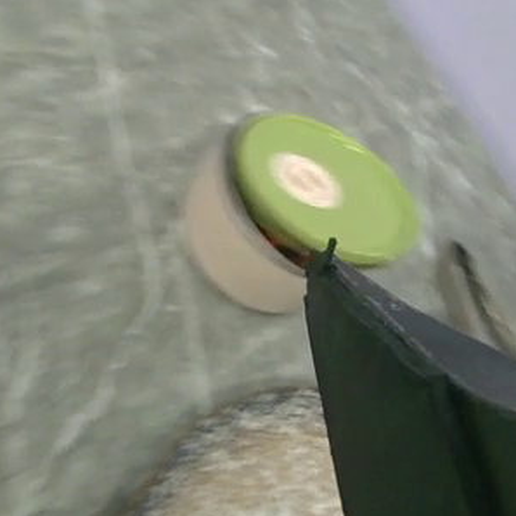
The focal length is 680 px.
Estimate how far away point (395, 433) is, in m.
0.090
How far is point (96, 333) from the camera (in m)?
0.371
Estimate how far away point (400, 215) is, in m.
0.399
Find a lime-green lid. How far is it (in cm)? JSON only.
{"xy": [312, 186], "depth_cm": 39.1}
